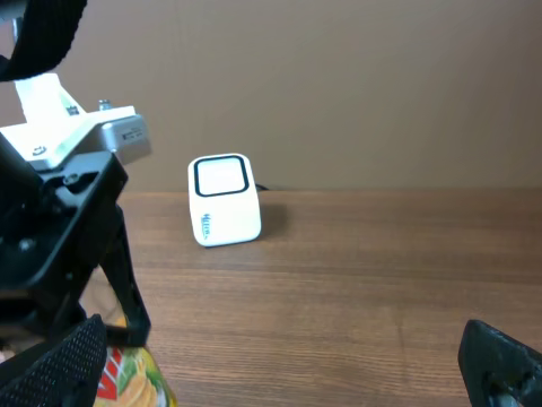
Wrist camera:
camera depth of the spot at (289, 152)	608 mm.
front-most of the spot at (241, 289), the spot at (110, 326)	The spot at (110, 326).
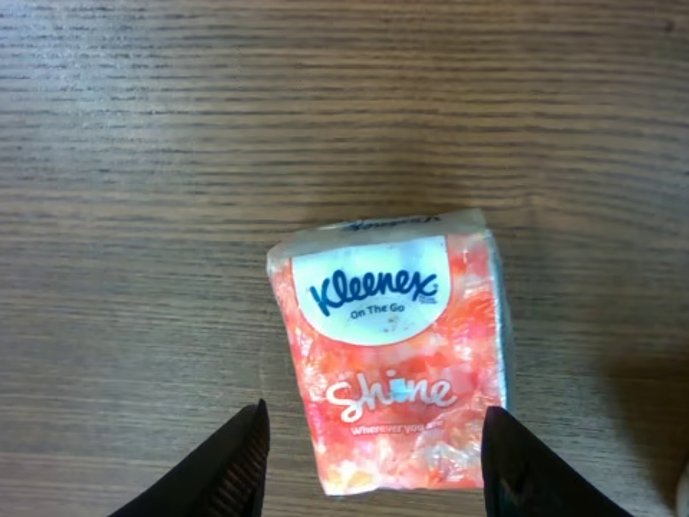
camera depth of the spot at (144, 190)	136 mm.
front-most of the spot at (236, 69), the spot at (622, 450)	The spot at (236, 69).
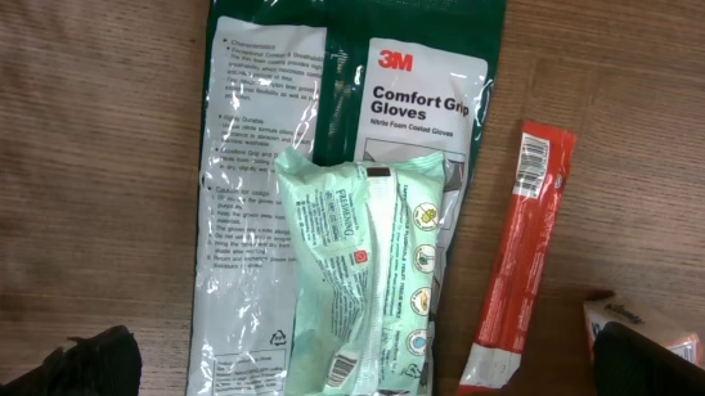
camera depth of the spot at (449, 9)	201 mm.
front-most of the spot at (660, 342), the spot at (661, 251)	The spot at (660, 342).
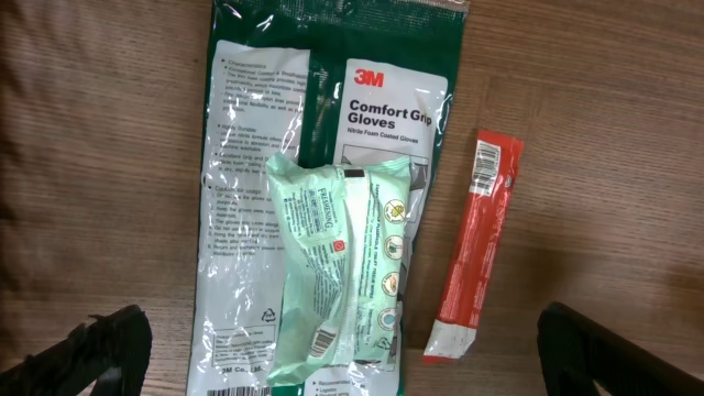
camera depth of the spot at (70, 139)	197 mm.
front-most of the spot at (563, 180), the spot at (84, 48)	The spot at (84, 48).
